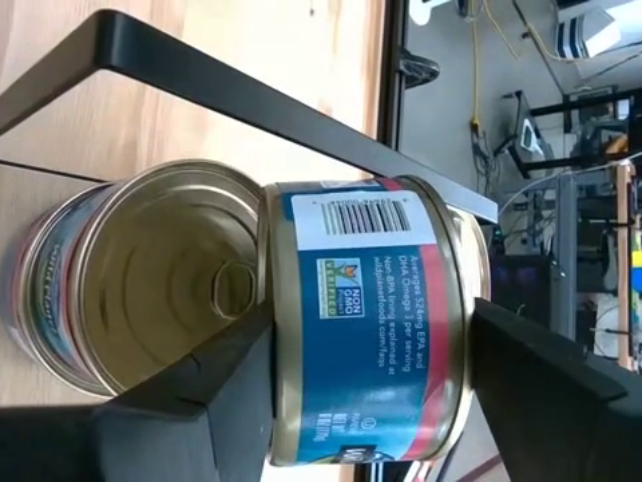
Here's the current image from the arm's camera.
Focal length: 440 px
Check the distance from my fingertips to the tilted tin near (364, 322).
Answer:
0.7 in
